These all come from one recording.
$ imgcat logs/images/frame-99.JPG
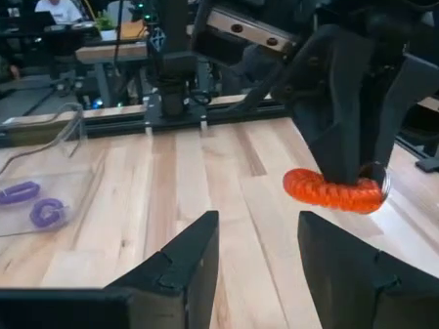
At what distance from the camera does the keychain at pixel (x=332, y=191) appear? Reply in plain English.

Estimated at 15 cm.

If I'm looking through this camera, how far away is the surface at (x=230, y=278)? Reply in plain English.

Looks like 29 cm.

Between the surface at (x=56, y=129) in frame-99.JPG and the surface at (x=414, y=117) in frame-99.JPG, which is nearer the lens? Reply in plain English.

The surface at (x=414, y=117) in frame-99.JPG, by the look of it.

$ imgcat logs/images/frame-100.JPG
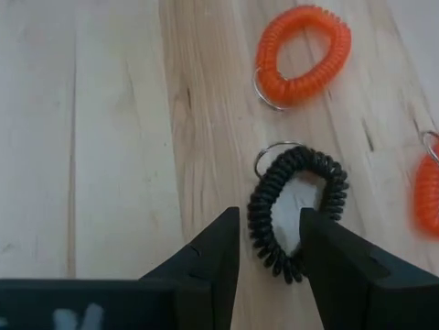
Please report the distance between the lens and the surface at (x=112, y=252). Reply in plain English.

It's about 12 cm away.

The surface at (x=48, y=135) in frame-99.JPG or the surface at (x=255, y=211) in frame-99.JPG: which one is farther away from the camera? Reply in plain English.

Looks like the surface at (x=48, y=135) in frame-99.JPG.

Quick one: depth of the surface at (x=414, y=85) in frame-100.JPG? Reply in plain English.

15 cm from the camera.

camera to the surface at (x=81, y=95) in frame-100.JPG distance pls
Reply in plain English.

The surface at (x=81, y=95) in frame-100.JPG sits about 15 cm away.

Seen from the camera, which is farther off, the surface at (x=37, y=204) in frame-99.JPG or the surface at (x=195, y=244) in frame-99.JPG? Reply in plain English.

Farther: the surface at (x=37, y=204) in frame-99.JPG

